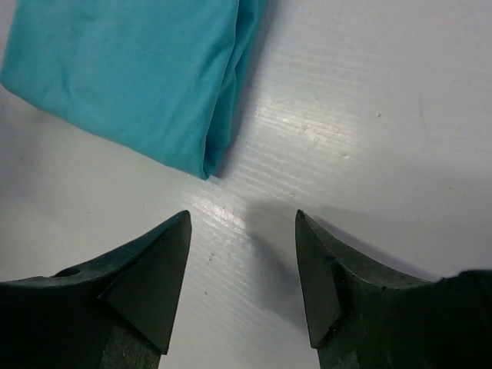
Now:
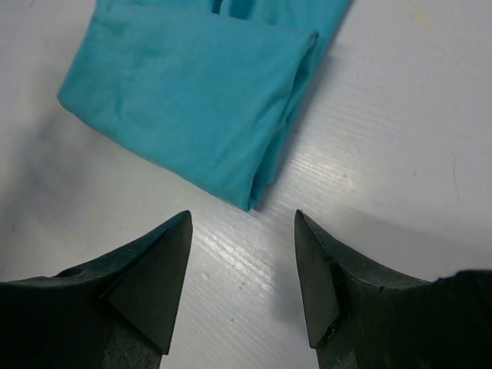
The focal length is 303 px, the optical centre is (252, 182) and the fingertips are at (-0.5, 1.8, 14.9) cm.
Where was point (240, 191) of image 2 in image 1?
[193, 158]
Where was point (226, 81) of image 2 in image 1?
[165, 38]
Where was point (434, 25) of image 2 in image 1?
out of view
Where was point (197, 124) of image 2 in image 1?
[143, 91]
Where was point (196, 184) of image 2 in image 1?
[150, 157]
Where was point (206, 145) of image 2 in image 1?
[153, 113]
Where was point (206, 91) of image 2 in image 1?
[147, 52]
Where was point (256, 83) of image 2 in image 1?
[195, 35]
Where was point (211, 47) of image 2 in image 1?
[145, 1]
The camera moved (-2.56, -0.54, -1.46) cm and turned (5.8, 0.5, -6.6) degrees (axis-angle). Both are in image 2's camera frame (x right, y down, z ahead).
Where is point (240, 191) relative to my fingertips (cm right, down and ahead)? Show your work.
Same point in image 1: (193, 158)
Lens distortion: small
Without the rotation = (193, 158) rotated by (-5.8, -0.5, 6.6) degrees = (192, 182)
Shift in x = 192 - 240 = -48 px
Pixels from centre = 192 - 252 = -60 px
Depth = (focal length * move right - pixels from centre * move ahead) / shift = (303 * (-2.56) - (-60) * (-1.46)) / (-48) = (-775.68 - 87.6) / (-48) = -863.28 / (-48) = 18.0 cm
Right of the camera = (x - centre x) * depth / focal length = (240 - 252) * 18.0 / 303 = -0.7 cm
Down from the camera = (y - centre y) * depth / focal length = (191 - 182) * 18.0 / 303 = 0.5 cm
From the fingertips = (right, down, depth) - fingertips = (-0.7, 0.5, 18.0) - (-0.5, 1.8, 14.9) = (-0.2, -1.3, 3.1) cm
Between the fingers? no
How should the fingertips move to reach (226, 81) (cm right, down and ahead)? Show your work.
Same point in image 1: (165, 38)
Lens distortion: small
Without the rotation = (165, 38) rotated by (-5.8, -0.5, 6.6) degrees = (181, 65)
Shift in x = 181 - 226 = -45 px
Pixels from centre = 181 - 252 = -71 px
Depth = (focal length * move right - pixels from centre * move ahead) / shift = (303 * (-2.56) - (-71) * (-1.46)) / (-45) = (-775.68 - 103.66) / (-45) = -879.34 / (-45) = 19.5 cm
Right of the camera = (x - centre x) * depth / focal length = (226 - 252) * 19.5 / 303 = -1.7 cm
Down from the camera = (y - centre y) * depth / focal length = (81 - 182) * 19.5 / 303 = -6.5 cm
From the fingertips = (right, down, depth) - fingertips = (-1.7, -6.5, 19.5) - (-0.5, 1.8, 14.9) = (-1.2, -8.3, 4.6) cm
Between the fingers? no
